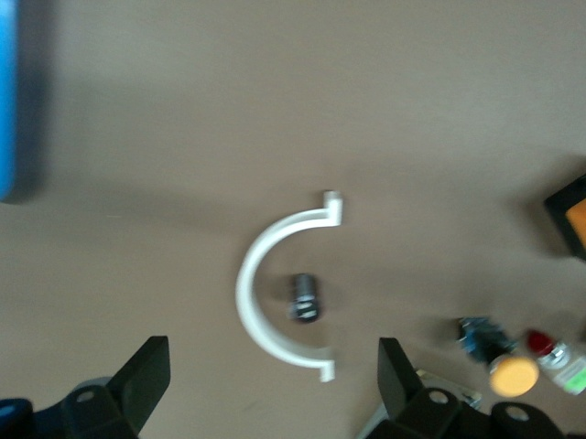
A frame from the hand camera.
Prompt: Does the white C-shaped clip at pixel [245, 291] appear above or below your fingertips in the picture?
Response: Above.

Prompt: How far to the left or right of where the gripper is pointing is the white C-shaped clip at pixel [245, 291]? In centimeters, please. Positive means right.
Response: -3.7

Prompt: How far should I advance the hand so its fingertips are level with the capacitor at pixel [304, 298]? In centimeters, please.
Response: 14.8

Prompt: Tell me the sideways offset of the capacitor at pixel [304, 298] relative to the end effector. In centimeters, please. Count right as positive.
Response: +1.8

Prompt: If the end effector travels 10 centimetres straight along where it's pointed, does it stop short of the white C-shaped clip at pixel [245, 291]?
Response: Yep.

